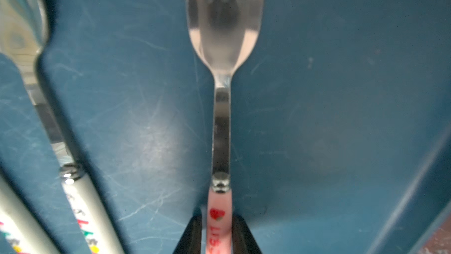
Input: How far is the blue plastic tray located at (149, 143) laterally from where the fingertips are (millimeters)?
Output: 31 millimeters left.
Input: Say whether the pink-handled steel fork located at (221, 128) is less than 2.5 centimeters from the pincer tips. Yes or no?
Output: No.
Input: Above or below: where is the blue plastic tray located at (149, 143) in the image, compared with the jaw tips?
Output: Above.
